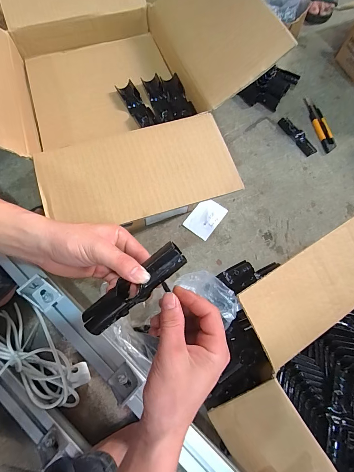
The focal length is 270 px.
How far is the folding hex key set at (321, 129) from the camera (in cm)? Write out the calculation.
Edges: (306, 98), (330, 151)
Actual span ≈ 16.2 cm
Span in the image = √((330 - 306)² + (151 - 98)²) = 58 px
Distance = focal length · actual span / span in the image = 270 · 16.2 / 58 = 75.4 cm
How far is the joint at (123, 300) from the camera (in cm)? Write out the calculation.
Edges: (84, 326), (181, 252)
Actual span ≈ 13.7 cm
Span in the image = √((181 - 84)² + (326 - 252)²) = 122 px
Distance = focal length · actual span / span in the image = 270 · 13.7 / 122 = 30.3 cm
